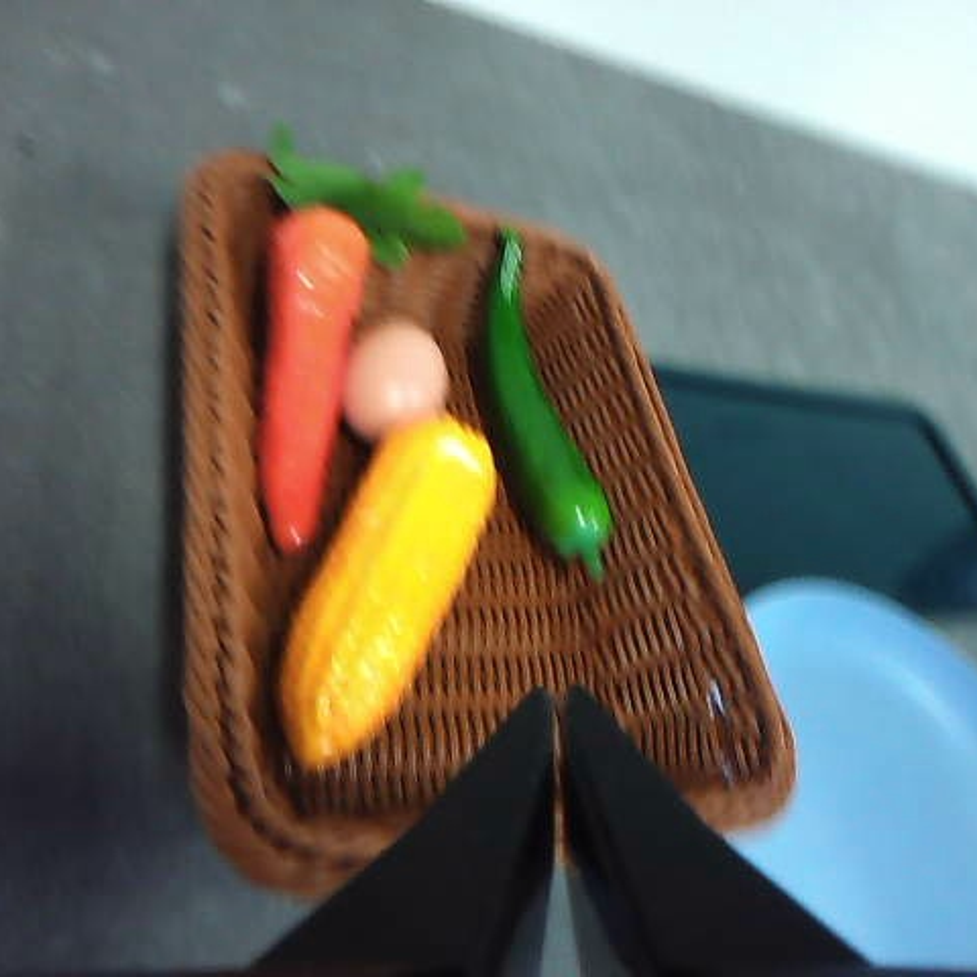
From the plate near [925, 835], the spot where the corn near [377, 599] is lies, in the camera's frame, 22 centimeters left, 12 centimeters up and 12 centimeters back.
Left/right direction to push the green pepper near [554, 487] to the red-orange carrot near [320, 243]: left.
In this shot, the vertical image direction of the red-orange carrot near [320, 243] with respect to the corn near [377, 599] is up.
Sliding the plate near [925, 835] over to the green pepper near [554, 487] would move it in the image in this vertical direction: up.
